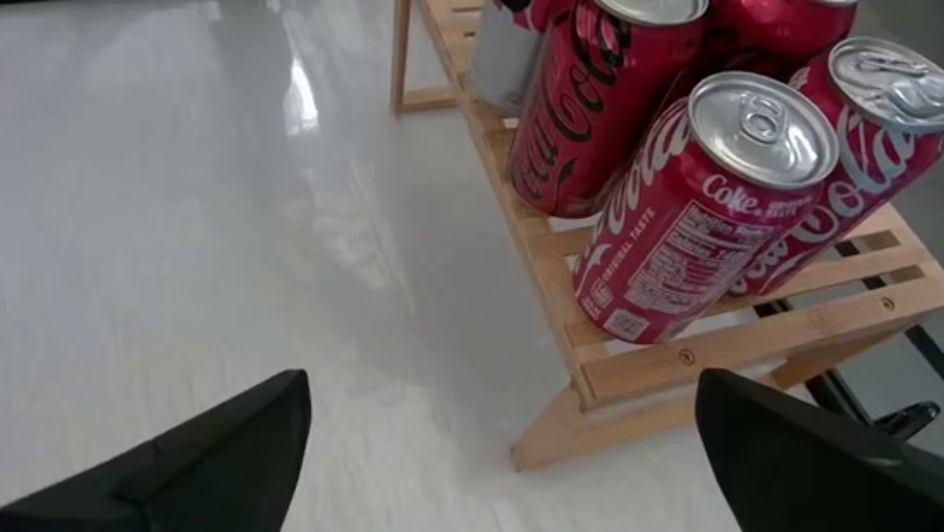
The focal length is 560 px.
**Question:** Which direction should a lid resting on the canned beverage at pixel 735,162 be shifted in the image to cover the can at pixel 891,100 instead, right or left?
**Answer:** right

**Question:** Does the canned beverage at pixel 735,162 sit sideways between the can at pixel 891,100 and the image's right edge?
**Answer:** no

